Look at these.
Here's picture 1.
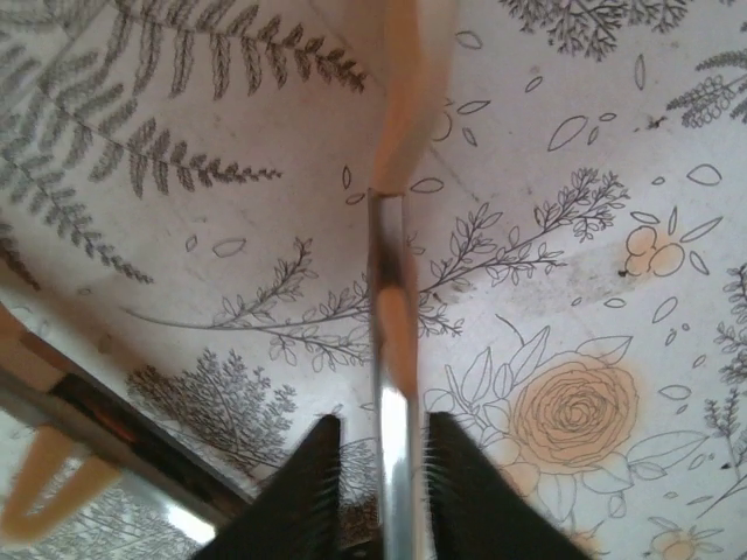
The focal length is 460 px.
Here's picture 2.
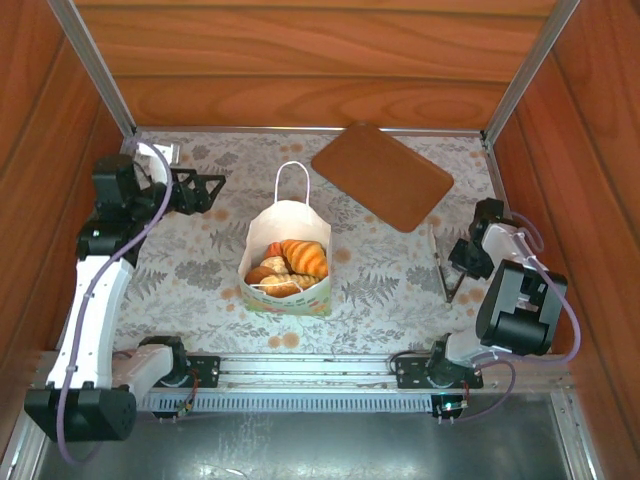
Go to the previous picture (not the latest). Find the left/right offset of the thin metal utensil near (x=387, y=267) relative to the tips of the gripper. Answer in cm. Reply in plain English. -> The left/right displacement of the thin metal utensil near (x=387, y=267) relative to the tool tip is 0.1 cm right.
